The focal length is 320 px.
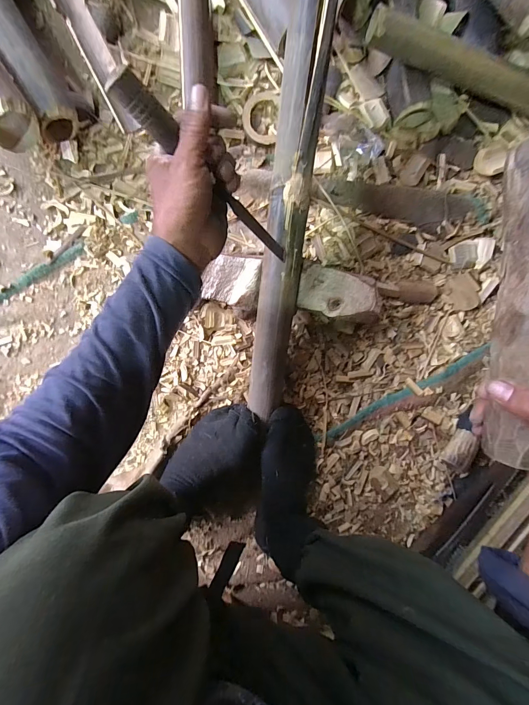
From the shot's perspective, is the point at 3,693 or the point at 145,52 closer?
the point at 3,693

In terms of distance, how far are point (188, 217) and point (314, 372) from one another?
0.338m

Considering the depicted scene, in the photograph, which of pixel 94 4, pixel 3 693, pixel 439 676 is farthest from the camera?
pixel 94 4

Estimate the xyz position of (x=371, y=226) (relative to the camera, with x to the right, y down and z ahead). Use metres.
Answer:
(0.175, -0.205, 0.530)

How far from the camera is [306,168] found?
0.406 metres

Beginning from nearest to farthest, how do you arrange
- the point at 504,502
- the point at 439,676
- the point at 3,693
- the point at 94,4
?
the point at 3,693
the point at 439,676
the point at 94,4
the point at 504,502

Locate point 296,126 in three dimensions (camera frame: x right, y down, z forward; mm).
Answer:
(39, -273, 392)

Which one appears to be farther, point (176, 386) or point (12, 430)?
point (176, 386)

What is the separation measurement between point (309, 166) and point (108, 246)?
31.6cm

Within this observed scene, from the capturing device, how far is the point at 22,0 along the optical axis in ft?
1.498

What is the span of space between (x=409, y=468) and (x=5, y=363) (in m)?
0.684

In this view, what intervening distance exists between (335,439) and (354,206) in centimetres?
38.2

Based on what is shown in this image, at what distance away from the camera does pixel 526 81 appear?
45.8 centimetres

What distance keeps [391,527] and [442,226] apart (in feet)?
1.745

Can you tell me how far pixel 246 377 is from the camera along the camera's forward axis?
53.4 centimetres

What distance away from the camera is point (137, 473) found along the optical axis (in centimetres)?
52.2

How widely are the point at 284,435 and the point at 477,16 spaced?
0.680 m

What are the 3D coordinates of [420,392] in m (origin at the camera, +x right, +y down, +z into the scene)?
(0.263, 0.068, 0.549)

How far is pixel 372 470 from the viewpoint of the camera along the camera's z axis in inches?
22.30

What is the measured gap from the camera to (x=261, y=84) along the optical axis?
499 mm

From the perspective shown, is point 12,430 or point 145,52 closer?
point 12,430

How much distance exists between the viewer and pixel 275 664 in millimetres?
539

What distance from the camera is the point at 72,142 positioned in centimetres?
47.6
